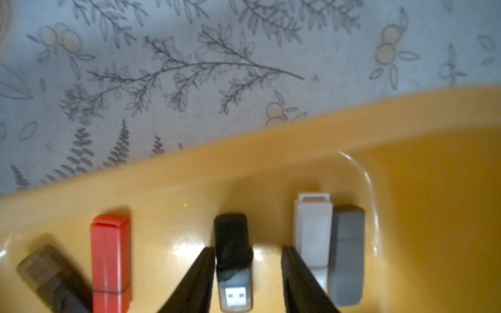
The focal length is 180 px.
Query: Estimate the distance between the fingertips and the usb flash drive near (51, 277).
Result: about 11.0 cm
